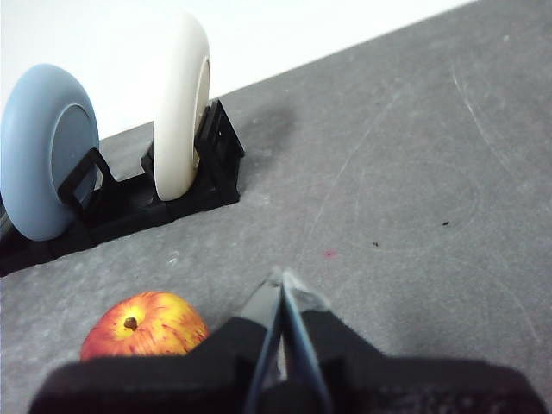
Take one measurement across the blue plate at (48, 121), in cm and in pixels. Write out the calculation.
True size ≈ 18.7 cm
Edges: (49, 65), (49, 238)
Size in pixels = 238 − 65 = 173 px
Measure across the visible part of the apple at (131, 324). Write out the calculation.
True size ≈ 6.9 cm
Edges: (92, 327), (202, 320)
Size in pixels = √((202 − 92)² + (327 − 320)²) = 110 px
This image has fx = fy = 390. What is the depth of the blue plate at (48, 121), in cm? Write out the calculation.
Depth = focal length × true size / size in pixels = 390 × 18.7 / 173 = 42.2 cm
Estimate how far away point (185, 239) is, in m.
0.403
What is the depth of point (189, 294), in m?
0.332
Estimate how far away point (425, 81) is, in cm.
49.4
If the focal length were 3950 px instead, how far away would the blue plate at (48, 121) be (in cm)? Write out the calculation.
Depth = focal length × true size / size in pixels = 3950 × 18.7 / 173 = 427.0 cm
